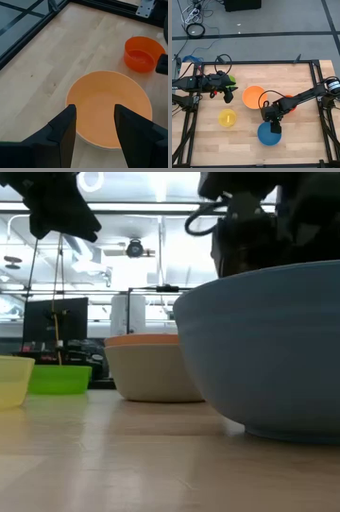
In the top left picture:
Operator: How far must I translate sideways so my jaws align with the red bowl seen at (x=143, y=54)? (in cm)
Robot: 18.4 cm right.
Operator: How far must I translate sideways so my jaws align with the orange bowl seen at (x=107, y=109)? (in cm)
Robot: 4.6 cm right.
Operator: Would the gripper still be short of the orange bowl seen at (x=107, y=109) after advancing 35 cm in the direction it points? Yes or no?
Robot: No.
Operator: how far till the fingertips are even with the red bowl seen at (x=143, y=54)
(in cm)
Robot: 39.6 cm.
